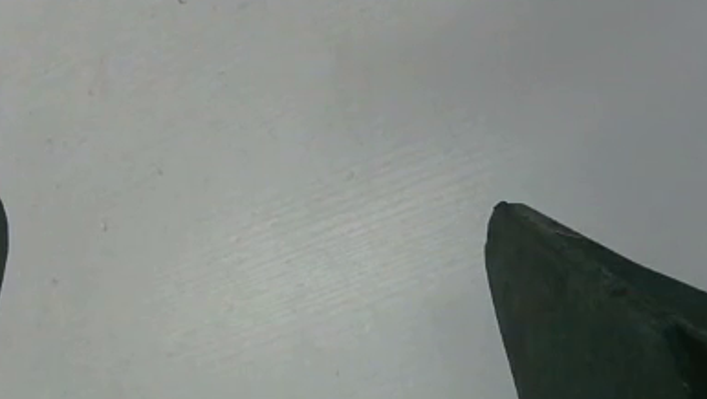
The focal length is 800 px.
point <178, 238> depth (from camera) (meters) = 0.358
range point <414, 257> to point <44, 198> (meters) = 0.183
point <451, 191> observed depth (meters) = 0.330
